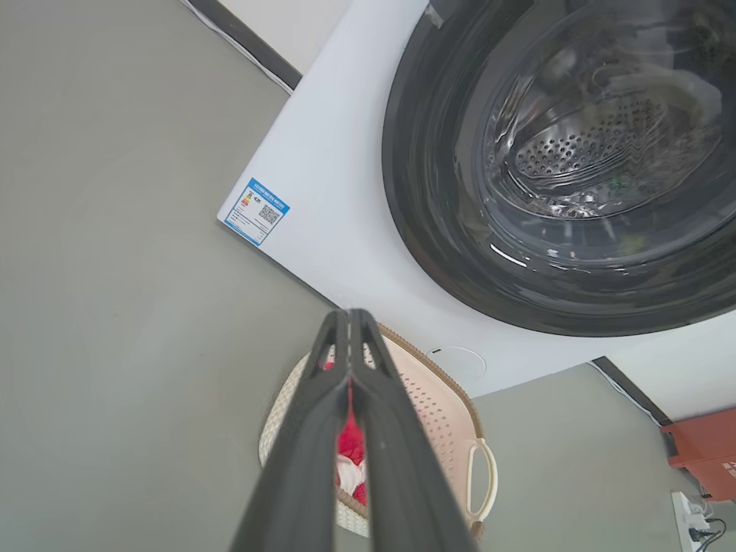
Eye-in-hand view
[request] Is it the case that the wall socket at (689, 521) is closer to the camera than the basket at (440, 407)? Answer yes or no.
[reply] No.
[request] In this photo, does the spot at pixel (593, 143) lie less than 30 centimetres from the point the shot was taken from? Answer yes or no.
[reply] No.
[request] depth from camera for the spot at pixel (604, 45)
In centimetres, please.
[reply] Maybe 38.4 centimetres.
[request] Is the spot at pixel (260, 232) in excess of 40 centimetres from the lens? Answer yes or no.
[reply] Yes.
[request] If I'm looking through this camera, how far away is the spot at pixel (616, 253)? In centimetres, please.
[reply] The depth is 52.8 centimetres.
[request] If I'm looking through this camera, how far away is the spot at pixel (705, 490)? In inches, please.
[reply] Somewhere near 60.0 inches.
